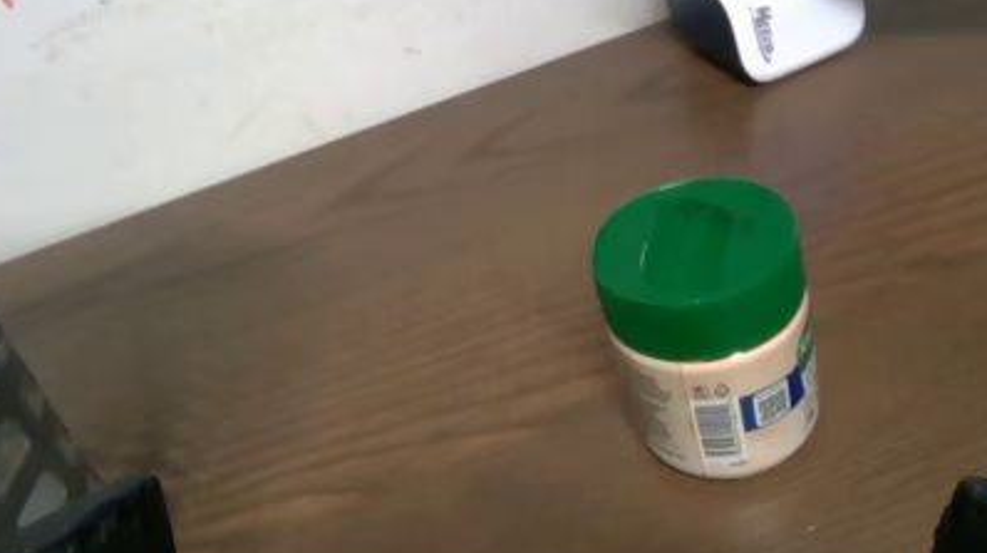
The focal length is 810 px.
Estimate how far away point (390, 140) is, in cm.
58.2
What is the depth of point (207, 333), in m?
0.443
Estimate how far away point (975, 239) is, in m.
0.341
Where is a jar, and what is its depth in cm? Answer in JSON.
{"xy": [698, 261], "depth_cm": 24.7}
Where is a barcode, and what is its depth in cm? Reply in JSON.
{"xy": [715, 412], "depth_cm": 25.6}
